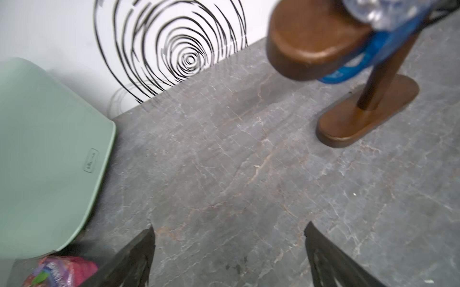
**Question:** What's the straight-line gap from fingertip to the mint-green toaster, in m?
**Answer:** roughly 0.264 m

